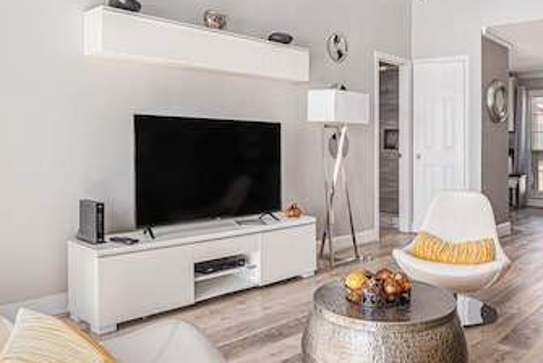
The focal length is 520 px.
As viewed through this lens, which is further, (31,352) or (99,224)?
(99,224)

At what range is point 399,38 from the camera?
19.9 feet

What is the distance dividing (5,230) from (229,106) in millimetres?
1857

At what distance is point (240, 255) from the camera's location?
4.14m

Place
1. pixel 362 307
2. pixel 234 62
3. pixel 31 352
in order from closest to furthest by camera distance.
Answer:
pixel 31 352
pixel 362 307
pixel 234 62

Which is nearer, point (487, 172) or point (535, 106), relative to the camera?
point (487, 172)

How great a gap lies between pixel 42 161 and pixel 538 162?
839 cm

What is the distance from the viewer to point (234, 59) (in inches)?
164

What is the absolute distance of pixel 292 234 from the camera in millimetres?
4270

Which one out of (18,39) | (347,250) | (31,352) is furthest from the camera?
(347,250)

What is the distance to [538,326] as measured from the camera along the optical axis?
10.0 ft

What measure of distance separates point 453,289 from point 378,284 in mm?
1066

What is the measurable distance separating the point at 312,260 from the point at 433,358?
2386 millimetres

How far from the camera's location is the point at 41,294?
362 centimetres

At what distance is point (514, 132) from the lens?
906cm

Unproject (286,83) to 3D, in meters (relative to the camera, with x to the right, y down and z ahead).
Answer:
(0.15, -0.93, 4.88)

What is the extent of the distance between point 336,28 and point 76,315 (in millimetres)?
3536

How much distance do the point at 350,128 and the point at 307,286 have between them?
2.02 m

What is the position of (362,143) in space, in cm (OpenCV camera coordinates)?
(103, -43, 569)

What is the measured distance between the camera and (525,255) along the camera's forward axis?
4985 mm

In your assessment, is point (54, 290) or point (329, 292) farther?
point (54, 290)

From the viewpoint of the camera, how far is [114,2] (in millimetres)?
3552

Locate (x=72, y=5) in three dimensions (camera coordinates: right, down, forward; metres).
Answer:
(-1.30, -1.17, 3.59)
